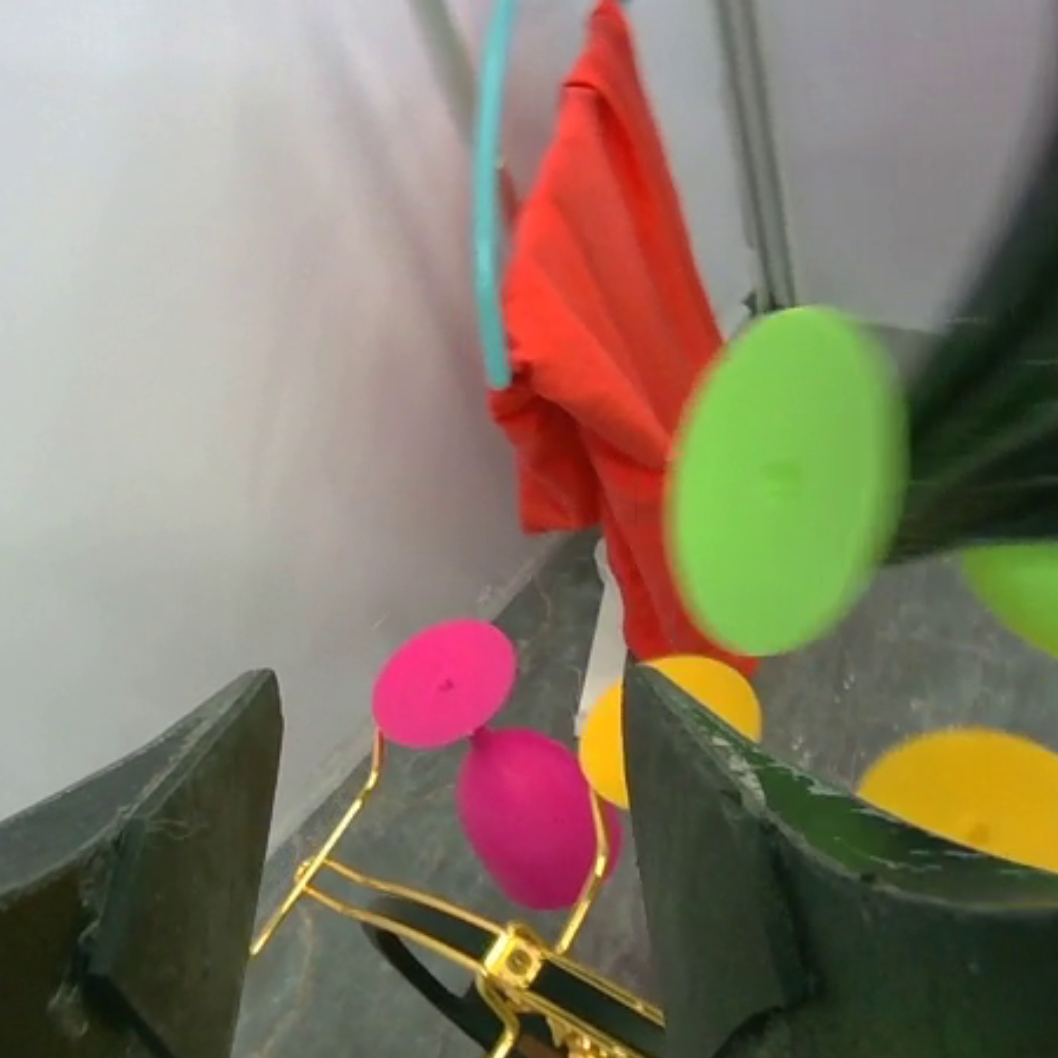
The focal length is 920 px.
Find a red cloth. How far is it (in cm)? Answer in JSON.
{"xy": [612, 330], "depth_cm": 50.9}
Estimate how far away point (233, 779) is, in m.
0.116
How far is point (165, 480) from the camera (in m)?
0.582
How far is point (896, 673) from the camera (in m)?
0.643
